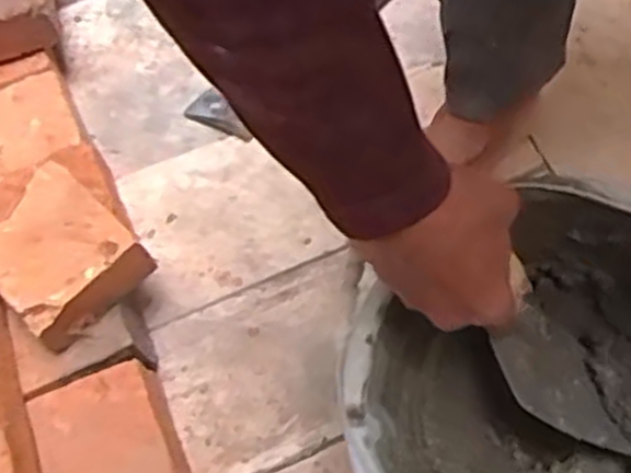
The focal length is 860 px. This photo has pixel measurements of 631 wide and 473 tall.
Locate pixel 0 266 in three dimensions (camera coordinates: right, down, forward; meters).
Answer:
(-0.216, 0.021, 0.651)

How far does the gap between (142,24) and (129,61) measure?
0.171 ft

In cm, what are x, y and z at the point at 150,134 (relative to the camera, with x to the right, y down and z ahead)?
(-14.6, -9.4, 82.6)

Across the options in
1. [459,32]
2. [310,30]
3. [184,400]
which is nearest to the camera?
[310,30]

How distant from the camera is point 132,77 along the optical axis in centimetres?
87.2

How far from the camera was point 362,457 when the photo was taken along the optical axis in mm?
498

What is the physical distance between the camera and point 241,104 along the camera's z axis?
362 mm

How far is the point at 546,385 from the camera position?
519 millimetres

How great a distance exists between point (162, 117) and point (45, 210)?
0.20 meters

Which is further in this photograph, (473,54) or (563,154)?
(563,154)

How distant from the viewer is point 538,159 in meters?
0.75

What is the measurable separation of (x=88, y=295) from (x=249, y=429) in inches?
6.07

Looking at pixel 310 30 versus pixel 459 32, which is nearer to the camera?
pixel 310 30

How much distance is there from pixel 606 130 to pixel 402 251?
432 mm

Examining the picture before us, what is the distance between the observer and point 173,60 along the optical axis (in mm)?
880

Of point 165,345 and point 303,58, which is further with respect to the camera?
point 165,345

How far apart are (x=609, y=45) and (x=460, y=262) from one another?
48.0cm

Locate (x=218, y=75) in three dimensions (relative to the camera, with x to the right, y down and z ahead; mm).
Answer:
(-36, -64, 351)

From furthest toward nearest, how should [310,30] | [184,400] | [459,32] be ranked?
[184,400]
[459,32]
[310,30]

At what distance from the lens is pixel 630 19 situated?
0.81 m

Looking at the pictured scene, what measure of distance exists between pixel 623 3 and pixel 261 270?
442 millimetres

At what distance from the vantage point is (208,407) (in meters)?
0.69

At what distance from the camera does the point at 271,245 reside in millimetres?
747
